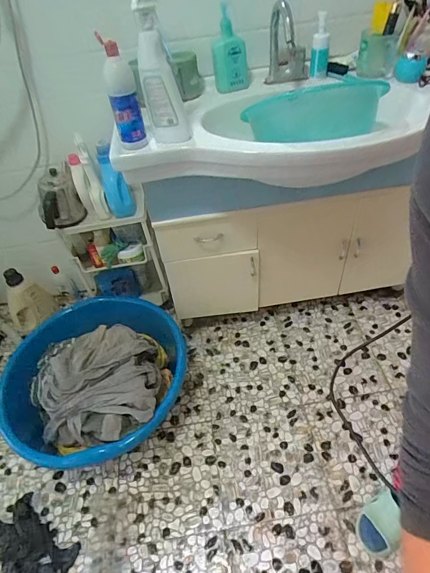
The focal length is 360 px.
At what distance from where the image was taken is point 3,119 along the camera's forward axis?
1173 millimetres

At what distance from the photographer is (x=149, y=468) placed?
42.86 inches

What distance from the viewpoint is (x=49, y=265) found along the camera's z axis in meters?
1.482

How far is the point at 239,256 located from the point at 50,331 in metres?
0.679

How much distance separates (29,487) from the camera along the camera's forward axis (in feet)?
3.514

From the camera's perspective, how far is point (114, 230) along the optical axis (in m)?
1.280

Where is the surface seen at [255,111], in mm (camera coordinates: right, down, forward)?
(88, -381, 788)

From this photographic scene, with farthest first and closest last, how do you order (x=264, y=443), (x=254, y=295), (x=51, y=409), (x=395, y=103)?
(x=254, y=295), (x=264, y=443), (x=51, y=409), (x=395, y=103)

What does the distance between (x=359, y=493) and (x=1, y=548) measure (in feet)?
3.189

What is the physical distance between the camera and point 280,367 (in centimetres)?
128.7

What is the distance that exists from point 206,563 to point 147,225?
3.159 feet

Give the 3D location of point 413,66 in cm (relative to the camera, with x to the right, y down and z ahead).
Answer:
(50.5, -56.0, 92.0)

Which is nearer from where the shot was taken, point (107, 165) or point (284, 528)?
point (284, 528)

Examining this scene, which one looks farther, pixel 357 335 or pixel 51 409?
pixel 357 335

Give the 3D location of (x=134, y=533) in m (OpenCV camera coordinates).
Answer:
(-0.218, 0.667, 0.977)

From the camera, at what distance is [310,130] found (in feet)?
2.651

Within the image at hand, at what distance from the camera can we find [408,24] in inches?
37.13

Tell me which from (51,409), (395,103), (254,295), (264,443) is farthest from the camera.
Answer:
(254,295)

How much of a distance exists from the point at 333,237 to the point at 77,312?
0.889 meters

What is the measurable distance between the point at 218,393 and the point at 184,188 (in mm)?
702

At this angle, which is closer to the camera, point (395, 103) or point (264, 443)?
point (395, 103)

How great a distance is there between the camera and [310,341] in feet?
4.440

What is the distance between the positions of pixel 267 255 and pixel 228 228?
174 millimetres
